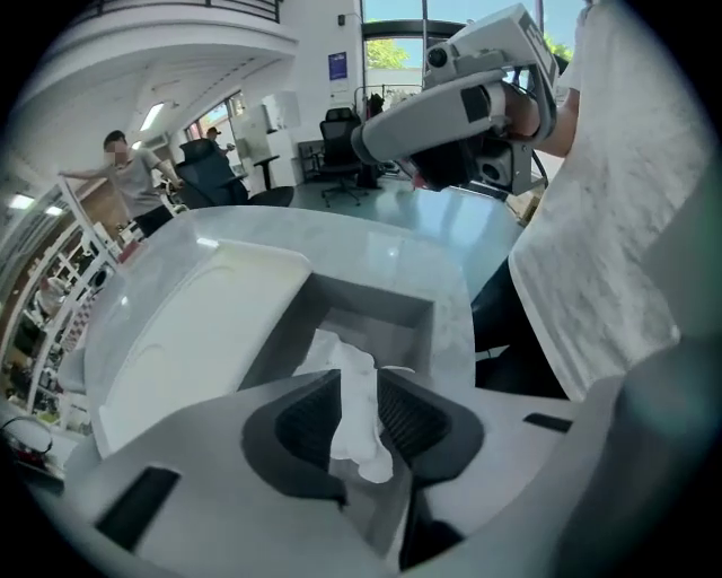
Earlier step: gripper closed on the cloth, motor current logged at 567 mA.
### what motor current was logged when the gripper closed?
567 mA

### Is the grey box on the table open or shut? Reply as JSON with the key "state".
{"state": "open"}

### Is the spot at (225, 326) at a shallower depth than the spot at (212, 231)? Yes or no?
Yes.

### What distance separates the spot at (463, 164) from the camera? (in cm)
10 centimetres.

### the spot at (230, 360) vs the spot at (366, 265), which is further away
The spot at (366, 265).

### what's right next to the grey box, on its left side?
A shallow white tray-like piece is next to the grey box on its left.

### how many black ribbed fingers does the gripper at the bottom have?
two fingers

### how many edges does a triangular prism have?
nine edges

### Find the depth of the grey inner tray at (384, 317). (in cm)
19 centimetres.

